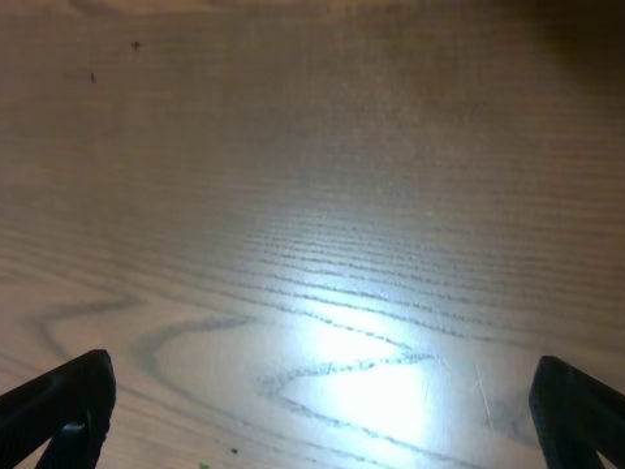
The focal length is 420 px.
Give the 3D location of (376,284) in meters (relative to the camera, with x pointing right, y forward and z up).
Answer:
(0.036, 0.236, -0.028)

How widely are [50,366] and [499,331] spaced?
0.33 metres

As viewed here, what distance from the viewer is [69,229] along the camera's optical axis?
0.971ft

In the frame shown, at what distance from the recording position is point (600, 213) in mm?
194

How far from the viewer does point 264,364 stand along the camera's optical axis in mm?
270

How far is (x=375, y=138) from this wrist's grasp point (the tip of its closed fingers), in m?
0.15

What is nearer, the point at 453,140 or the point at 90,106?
the point at 453,140

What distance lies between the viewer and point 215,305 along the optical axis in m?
0.27

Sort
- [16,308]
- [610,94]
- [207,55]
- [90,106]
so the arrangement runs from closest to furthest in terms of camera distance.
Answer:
[610,94] → [207,55] → [90,106] → [16,308]

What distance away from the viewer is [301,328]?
256mm

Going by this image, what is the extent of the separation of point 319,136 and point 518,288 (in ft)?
0.43

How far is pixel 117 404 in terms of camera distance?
0.32 metres

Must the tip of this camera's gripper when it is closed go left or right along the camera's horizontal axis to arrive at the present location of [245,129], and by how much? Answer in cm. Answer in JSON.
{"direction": "left", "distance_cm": 4.0}

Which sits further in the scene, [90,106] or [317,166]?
[90,106]

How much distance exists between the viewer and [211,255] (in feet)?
0.87

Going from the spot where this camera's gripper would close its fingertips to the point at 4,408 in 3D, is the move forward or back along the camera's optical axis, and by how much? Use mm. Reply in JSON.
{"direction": "back", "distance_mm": 25}

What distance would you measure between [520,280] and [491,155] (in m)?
0.07

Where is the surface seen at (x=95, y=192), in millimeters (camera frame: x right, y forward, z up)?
(-143, 282, 28)

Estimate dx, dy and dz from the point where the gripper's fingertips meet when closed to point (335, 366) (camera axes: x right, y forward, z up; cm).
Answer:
(1.2, 16.0, -4.5)

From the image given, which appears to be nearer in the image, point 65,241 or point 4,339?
point 65,241

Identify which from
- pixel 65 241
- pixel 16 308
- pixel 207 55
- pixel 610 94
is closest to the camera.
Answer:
pixel 610 94

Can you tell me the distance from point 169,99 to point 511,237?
8.08 inches

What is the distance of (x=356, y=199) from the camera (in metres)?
0.23

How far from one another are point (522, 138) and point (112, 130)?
23.7 centimetres

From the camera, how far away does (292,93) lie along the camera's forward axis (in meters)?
0.23

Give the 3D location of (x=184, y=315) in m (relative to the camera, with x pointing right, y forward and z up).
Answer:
(-0.084, 0.281, -0.054)
